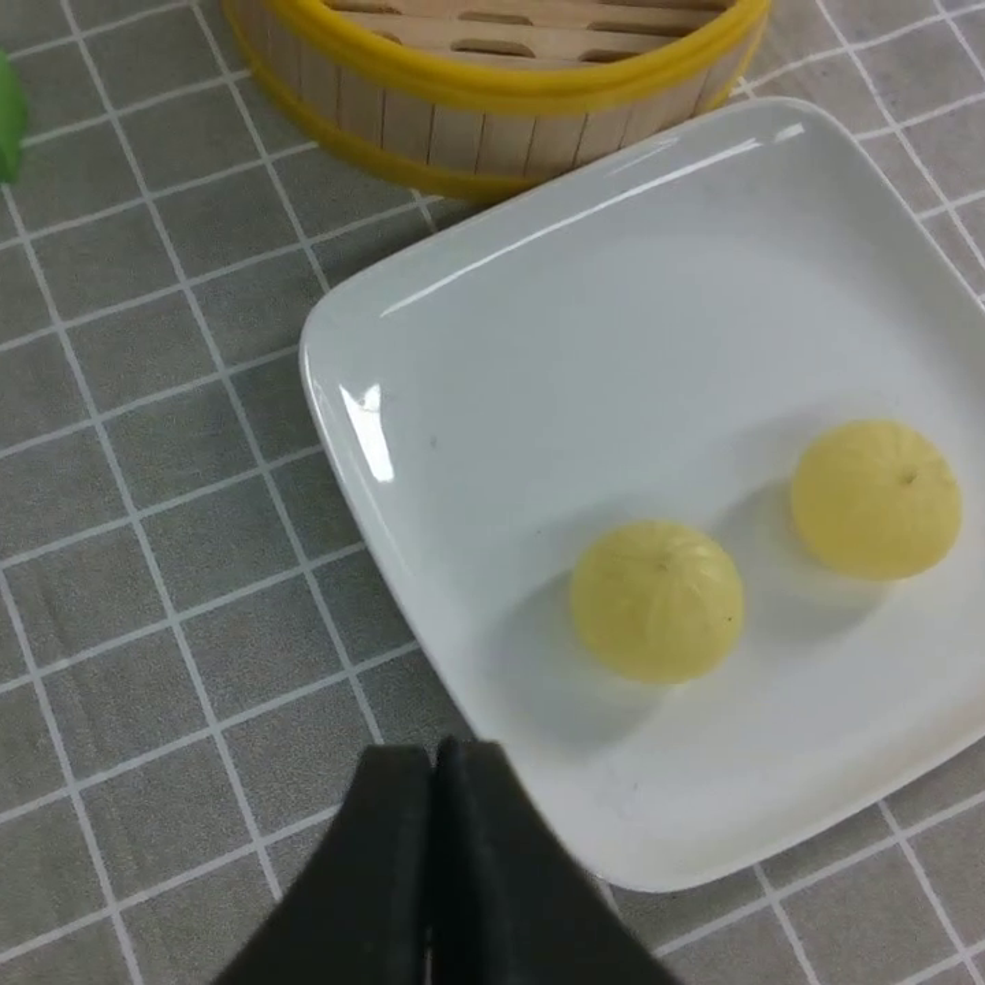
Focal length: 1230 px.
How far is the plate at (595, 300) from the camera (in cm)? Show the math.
Actual size ≈ 24.5 cm
Edges: (547, 184), (902, 787)
Size in pixels = sqrt((902 - 547)^2 + (787 - 184)^2) = 700 px
Depth = focal length * actual size / size in pixels = 1230 * 24.5 / 700 = 43.0 cm
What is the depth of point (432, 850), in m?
0.098
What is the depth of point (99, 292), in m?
0.464
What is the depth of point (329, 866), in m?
0.090
